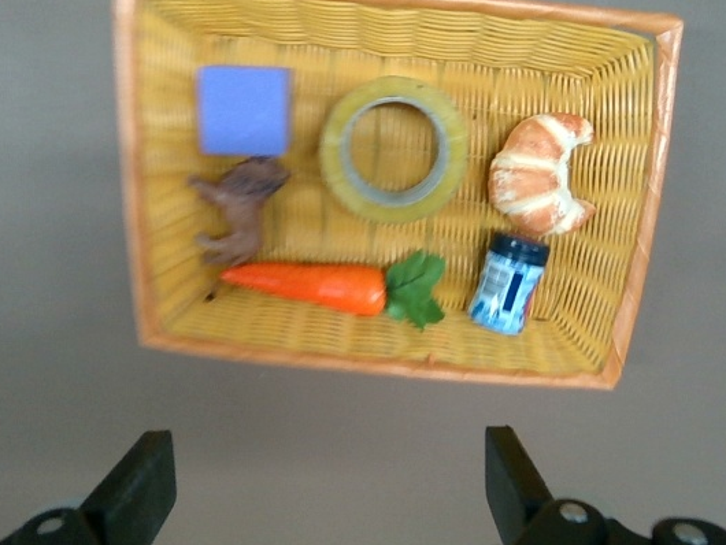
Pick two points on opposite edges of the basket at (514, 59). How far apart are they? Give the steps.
Physical span: about 40.0 cm
Edge pixels: (123, 160), (658, 202)
Apparent span = sqrt((658 - 123)^2 + (202 - 160)^2) = 537 px
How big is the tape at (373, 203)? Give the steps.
Physical span: about 11.0 cm
Edge pixels: (323, 137), (466, 161)
Apparent span = sqrt((466 - 323)^2 + (161 - 137)^2) = 145 px
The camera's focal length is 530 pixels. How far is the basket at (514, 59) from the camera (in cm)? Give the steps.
Distance from the camera = focal length * physical span / apparent span = 530 * 40.0 / 537 = 39.5 cm
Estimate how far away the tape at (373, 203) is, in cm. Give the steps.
Distance from the camera = focal length * physical span / apparent span = 530 * 11.0 / 145 = 40.2 cm
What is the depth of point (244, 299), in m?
0.470
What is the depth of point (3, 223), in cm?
47.2
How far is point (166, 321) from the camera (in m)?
0.433
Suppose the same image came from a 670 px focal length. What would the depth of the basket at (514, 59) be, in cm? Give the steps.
Distance from the camera = focal length * physical span / apparent span = 670 * 40.0 / 537 = 49.9 cm
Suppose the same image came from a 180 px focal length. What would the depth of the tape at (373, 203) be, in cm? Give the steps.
Distance from the camera = focal length * physical span / apparent span = 180 * 11.0 / 145 = 13.7 cm
